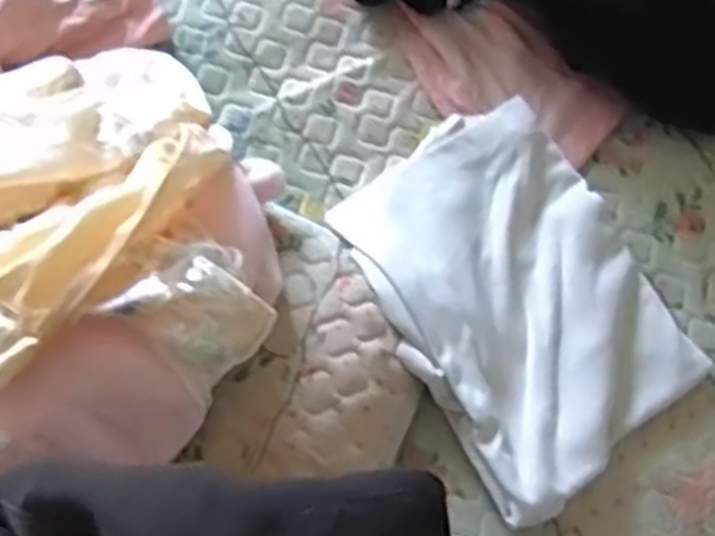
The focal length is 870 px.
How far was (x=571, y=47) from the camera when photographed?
87.4cm

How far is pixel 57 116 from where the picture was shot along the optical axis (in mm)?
723

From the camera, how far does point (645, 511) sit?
2.444 ft

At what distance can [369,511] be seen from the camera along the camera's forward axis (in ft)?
1.399

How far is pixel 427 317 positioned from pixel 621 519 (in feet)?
0.767

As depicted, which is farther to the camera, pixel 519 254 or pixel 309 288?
pixel 519 254

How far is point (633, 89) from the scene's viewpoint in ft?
2.886

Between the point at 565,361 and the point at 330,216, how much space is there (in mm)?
246

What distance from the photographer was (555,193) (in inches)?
32.64

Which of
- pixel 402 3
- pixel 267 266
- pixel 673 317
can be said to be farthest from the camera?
pixel 402 3

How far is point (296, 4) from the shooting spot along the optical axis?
910 mm

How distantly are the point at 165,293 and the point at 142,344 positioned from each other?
0.137 ft

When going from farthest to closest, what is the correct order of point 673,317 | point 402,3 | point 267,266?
point 402,3, point 673,317, point 267,266

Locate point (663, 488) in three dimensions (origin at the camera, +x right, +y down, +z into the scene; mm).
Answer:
(262, 189, 749)

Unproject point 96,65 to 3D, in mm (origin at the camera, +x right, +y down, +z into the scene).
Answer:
(-246, -190, 814)

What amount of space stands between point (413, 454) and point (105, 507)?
40.3cm

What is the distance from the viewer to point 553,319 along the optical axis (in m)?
0.782

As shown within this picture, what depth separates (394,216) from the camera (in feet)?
2.585

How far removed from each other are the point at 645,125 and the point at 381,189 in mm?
285

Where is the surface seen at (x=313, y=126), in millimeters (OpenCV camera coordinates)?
(-43, -140, 860)

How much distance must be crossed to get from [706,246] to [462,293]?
0.260 metres

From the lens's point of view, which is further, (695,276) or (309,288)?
(695,276)

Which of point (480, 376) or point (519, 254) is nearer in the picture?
point (480, 376)
